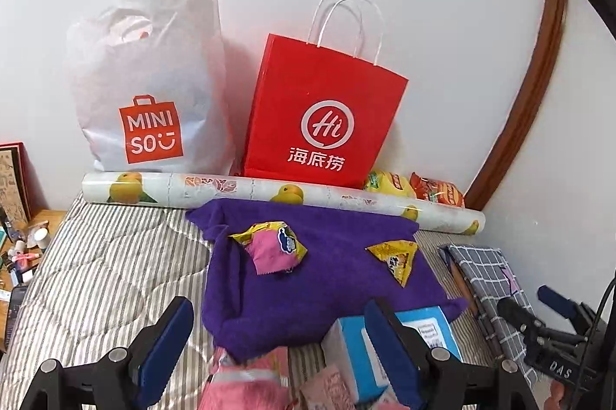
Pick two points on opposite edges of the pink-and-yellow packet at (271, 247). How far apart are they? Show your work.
True span ~ 7.1 cm
Endpoints: (254, 224), (289, 271)
Apparent span = sqrt((289 - 254)**2 + (271 - 224)**2) = 59 px
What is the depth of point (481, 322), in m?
0.35
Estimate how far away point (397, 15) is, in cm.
34.2
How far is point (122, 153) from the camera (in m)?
0.34
